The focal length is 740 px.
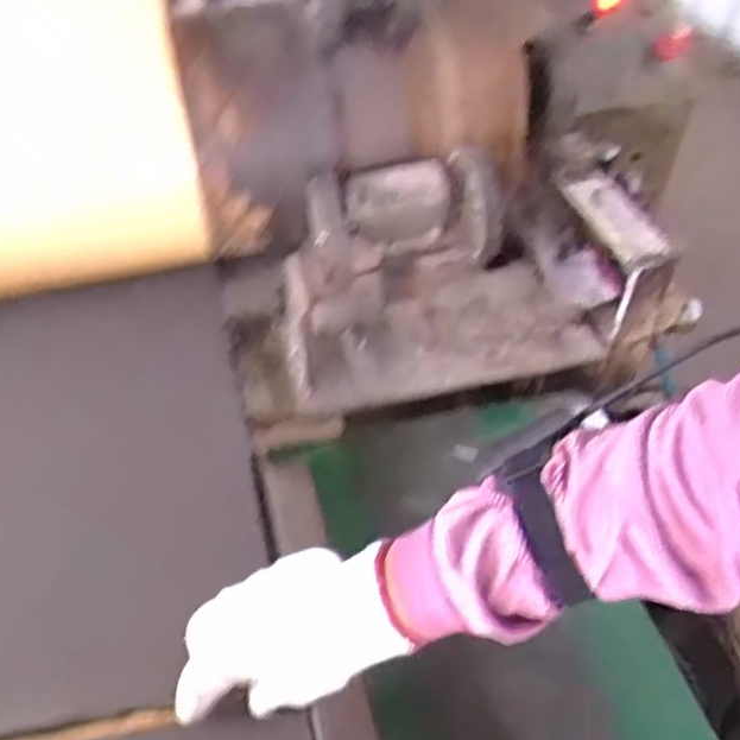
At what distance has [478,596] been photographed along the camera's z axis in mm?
389

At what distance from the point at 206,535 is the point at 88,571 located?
112 millimetres

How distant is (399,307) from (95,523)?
1.176ft

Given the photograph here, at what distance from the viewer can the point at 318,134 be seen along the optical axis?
669mm

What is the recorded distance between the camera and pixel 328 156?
680mm

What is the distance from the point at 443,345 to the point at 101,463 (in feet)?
1.14

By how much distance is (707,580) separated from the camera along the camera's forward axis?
0.37 metres

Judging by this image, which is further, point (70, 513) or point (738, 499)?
point (70, 513)

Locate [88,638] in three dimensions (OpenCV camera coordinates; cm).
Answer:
(-25.7, 24.5, 65.8)

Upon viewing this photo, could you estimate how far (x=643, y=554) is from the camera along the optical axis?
365mm

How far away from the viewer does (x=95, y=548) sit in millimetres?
670

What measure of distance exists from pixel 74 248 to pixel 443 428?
1.221 feet

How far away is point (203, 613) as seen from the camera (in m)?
0.48

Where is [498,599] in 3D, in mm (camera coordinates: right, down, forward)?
(67, 120, 391)

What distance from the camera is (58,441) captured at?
66.1 centimetres

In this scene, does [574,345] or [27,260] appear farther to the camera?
[574,345]

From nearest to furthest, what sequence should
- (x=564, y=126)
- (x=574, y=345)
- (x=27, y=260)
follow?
1. (x=27, y=260)
2. (x=574, y=345)
3. (x=564, y=126)

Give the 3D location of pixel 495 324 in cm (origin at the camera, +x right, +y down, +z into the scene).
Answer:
(12.9, -4.7, 77.1)

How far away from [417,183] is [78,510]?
429 millimetres

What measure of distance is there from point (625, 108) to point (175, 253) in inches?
25.79

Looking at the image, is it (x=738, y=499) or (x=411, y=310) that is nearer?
(x=738, y=499)

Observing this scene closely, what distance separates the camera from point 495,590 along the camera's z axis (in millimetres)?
387

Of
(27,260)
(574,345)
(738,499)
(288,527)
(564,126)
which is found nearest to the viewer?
(738,499)
